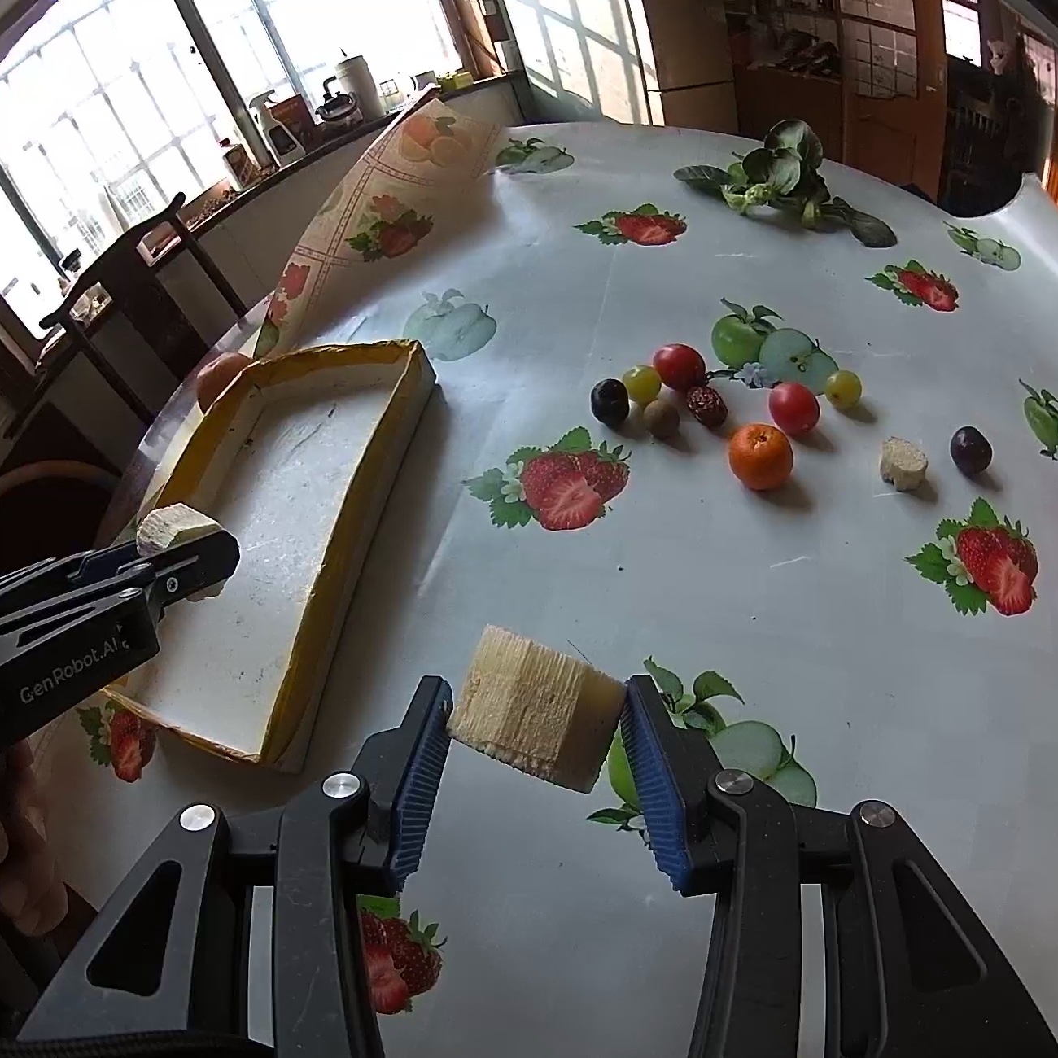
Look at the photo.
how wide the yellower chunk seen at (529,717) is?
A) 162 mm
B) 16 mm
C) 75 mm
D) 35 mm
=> D
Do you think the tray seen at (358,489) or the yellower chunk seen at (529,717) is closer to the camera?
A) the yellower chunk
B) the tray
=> A
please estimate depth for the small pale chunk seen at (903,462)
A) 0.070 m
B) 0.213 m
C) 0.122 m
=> B
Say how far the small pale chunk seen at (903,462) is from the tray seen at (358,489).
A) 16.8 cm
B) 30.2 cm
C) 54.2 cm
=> B
